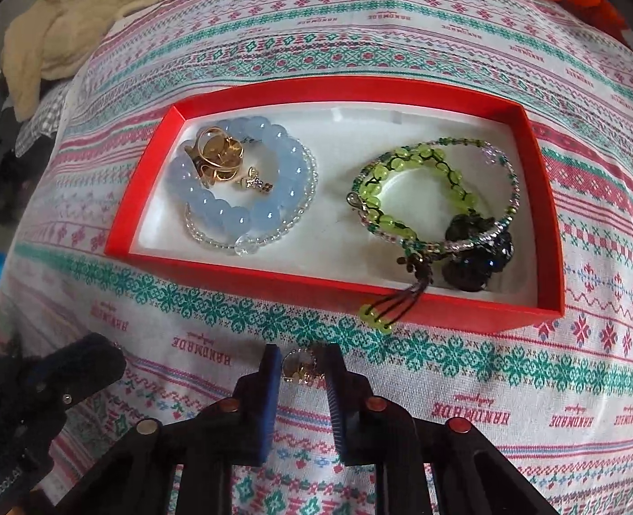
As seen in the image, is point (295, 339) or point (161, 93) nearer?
point (295, 339)

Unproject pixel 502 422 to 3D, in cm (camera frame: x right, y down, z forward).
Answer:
(9.0, 7.5, 9.2)

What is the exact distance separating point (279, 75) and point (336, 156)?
0.120 m

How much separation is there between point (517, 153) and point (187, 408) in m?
0.208

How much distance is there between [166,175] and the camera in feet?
0.415

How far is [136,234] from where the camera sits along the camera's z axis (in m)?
0.115

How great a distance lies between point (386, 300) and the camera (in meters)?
0.073

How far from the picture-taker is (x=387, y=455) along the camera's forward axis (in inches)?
2.11

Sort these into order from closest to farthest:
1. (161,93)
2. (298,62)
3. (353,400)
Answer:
(353,400), (298,62), (161,93)

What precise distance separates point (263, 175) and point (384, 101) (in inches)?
2.62

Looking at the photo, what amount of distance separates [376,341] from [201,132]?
0.137 m

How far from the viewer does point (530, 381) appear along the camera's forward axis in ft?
0.310

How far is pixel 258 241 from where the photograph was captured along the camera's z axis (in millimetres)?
108

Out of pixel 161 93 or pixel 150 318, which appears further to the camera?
pixel 161 93

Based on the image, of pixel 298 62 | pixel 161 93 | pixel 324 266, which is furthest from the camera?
pixel 161 93

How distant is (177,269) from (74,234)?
0.516ft

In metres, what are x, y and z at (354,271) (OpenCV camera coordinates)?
(0.014, 0.005, 0.098)

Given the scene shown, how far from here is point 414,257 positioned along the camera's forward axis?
8.0 cm

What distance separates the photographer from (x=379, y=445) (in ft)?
0.193

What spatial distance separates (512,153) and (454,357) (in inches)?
3.76

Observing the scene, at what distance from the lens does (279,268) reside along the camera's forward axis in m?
0.102

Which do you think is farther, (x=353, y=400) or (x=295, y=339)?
(x=295, y=339)

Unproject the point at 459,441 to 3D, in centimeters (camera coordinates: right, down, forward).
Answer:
(4.0, 4.9, 5.6)
